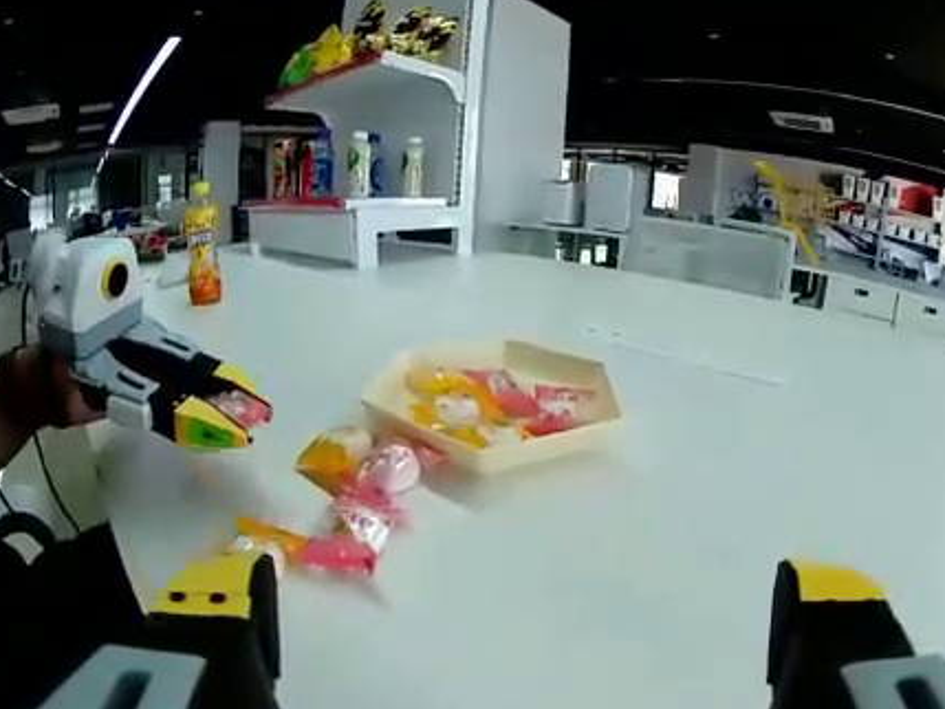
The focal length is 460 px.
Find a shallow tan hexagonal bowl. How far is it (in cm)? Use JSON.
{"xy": [542, 364], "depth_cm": 45.9}
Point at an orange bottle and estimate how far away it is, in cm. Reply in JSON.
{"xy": [201, 219], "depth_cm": 64.6}
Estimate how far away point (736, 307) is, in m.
0.895
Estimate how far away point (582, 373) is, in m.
0.436
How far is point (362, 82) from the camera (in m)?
1.086
